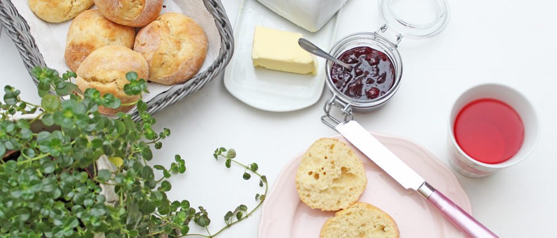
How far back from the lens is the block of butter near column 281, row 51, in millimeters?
780 millimeters

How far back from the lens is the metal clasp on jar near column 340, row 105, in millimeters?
783 millimeters

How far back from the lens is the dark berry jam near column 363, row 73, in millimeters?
772 millimeters

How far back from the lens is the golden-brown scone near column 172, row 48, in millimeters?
754 millimeters

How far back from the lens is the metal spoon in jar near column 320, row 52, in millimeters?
755 millimeters

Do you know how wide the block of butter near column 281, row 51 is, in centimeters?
4.0 centimeters

